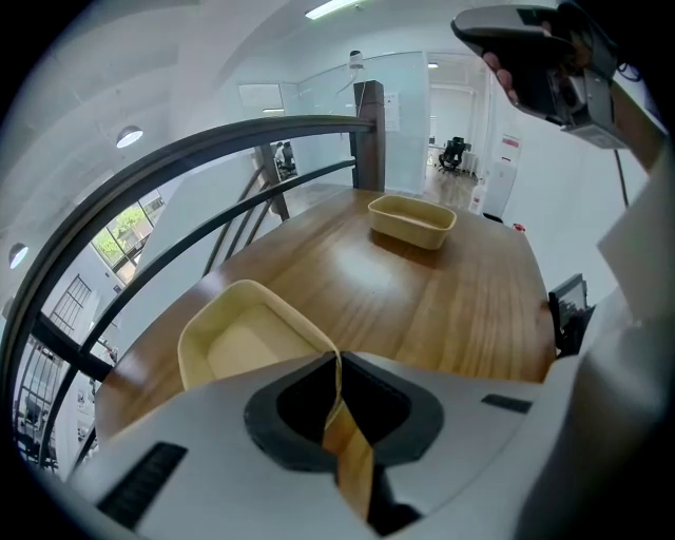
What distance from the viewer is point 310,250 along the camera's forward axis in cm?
30.6

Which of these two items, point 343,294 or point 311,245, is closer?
point 343,294

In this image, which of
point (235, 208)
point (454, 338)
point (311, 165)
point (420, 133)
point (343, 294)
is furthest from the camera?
point (311, 165)

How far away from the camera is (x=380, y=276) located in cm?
23.7

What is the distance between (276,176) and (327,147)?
1836mm

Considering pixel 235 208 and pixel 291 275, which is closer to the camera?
pixel 291 275

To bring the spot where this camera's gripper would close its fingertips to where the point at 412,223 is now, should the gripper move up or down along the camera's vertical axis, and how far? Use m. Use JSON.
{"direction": "up", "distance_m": 0.138}

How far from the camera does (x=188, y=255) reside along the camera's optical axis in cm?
139.0

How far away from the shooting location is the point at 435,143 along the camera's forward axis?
361.4 centimetres

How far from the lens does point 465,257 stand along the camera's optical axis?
0.799 feet

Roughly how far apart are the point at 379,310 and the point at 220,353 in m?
0.207

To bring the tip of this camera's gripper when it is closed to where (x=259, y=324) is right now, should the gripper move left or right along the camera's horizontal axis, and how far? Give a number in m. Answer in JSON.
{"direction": "left", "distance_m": 0.099}

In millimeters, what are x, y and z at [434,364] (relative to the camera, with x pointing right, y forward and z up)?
(105, 139, -99)

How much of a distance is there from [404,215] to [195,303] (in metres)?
0.485

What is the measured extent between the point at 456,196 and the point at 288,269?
143.08 inches

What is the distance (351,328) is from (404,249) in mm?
180

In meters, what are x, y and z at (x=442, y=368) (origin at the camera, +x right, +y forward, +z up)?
(0.113, 0.133, -0.103)

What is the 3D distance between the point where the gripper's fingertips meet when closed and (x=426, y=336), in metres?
0.113

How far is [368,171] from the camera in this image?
3.381 feet

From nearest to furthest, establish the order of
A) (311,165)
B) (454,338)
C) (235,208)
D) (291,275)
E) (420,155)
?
1. (454,338)
2. (291,275)
3. (235,208)
4. (420,155)
5. (311,165)

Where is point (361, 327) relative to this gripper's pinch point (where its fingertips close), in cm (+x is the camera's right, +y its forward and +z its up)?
(2.3, 7.3, -1.4)

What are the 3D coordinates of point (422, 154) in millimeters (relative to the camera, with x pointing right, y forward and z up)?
(1475, 2126, 1996)

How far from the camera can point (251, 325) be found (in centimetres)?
17.6

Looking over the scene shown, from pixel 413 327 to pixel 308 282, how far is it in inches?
6.40

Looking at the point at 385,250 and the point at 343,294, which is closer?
the point at 343,294

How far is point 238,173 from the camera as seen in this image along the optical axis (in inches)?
60.99

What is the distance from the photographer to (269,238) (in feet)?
1.184
